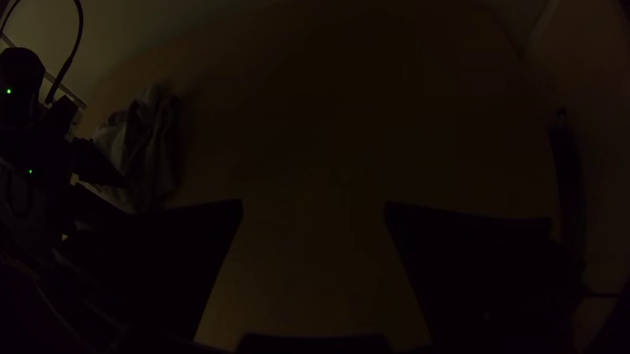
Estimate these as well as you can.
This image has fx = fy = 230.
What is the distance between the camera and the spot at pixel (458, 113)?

22cm

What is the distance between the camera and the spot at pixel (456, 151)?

21cm

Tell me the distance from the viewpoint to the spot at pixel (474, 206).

19cm

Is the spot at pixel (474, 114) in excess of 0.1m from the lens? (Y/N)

Y

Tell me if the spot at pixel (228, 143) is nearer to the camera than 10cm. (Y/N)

N

